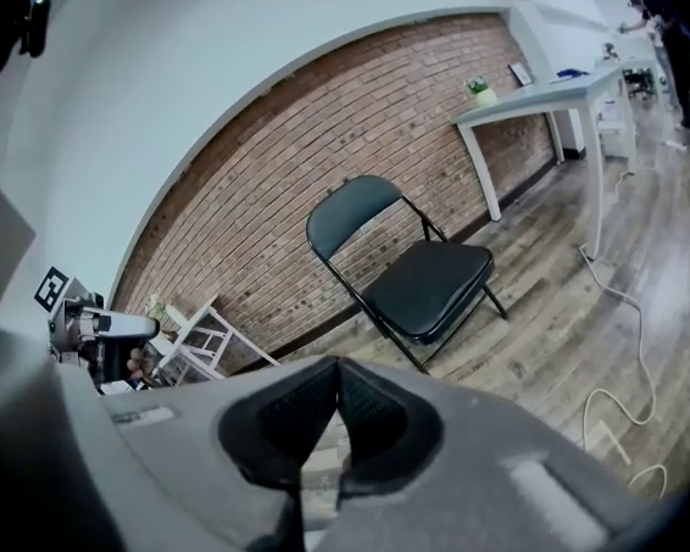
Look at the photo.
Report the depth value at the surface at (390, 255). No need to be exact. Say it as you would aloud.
Forty-six inches.
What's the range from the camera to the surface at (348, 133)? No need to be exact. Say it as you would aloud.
Thirty-two inches.
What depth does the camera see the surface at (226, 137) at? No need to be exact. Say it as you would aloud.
Twenty-nine inches.
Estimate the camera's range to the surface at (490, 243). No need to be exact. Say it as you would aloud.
Forty inches.
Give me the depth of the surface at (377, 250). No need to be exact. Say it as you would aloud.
Forty-five inches.
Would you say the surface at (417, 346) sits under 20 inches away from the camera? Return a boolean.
False
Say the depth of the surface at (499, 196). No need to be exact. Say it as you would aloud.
Forty-two inches.
